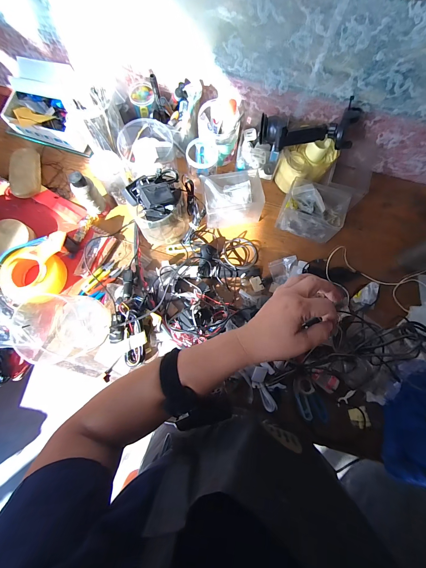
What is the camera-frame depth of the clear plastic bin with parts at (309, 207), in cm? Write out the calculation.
Edges: (283, 201), (344, 222)
Actual span across the view ≈ 15.6 cm
Apparent span = √((344 - 283)² + (222 - 201)²) = 65 px
Focal length ≈ 260 px
Depth = focal length × actual span / apparent span = 260 × 15.6 / 65 = 62.4 cm
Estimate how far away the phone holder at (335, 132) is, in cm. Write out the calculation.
Edges: (258, 137), (361, 116)
Actual span across the view ≈ 23.0 cm
Apparent span = √((361 - 258)² + (137 - 116)²) = 105 px
Depth = focal length × actual span / apparent span = 260 × 23.0 / 105 = 57.0 cm
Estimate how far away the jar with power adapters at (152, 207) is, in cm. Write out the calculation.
Edges: (148, 175), (170, 245)
Actual span across the view ≈ 16.3 cm
Apparent span = √((170 - 148)² + (245 - 175)²) = 73 px
Depth = focal length × actual span / apparent span = 260 × 16.3 / 73 = 58.1 cm
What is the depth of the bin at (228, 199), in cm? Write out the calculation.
Edges: (204, 203), (264, 194)
Actual span across the view ≈ 14.7 cm
Apparent span = √((264 - 204)² + (203 - 194)²) = 61 px
Depth = focal length × actual span / apparent span = 260 × 14.7 / 61 = 62.7 cm
